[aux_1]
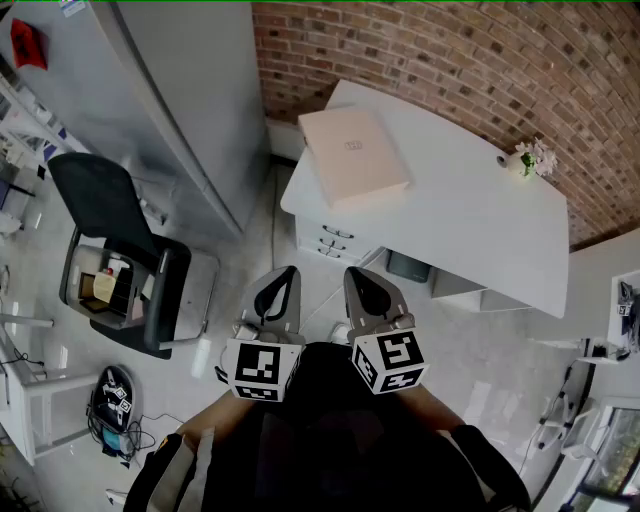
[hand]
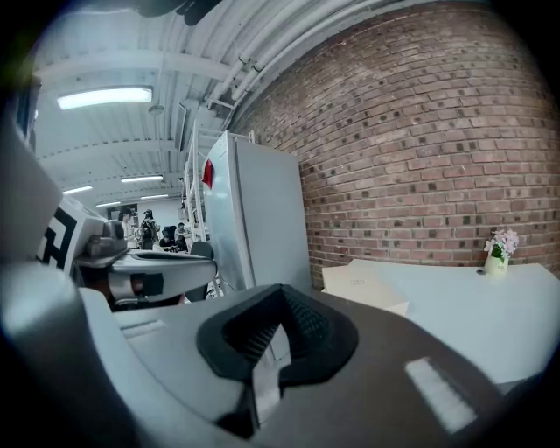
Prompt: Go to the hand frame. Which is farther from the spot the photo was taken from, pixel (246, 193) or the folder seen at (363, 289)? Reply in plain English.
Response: Between pixel (246, 193) and the folder seen at (363, 289), the one lying at greater depth is pixel (246, 193).

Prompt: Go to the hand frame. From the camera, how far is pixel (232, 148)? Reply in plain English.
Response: The depth of pixel (232, 148) is 54.3 centimeters.

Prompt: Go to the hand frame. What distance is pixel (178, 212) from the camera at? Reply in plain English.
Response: The camera sees pixel (178, 212) at a depth of 417.2 centimeters.

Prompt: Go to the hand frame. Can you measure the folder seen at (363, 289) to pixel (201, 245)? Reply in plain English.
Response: The segment joining the folder seen at (363, 289) and pixel (201, 245) has a length of 81.2 centimeters.

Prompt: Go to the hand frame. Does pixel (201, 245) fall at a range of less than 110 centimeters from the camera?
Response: Yes.

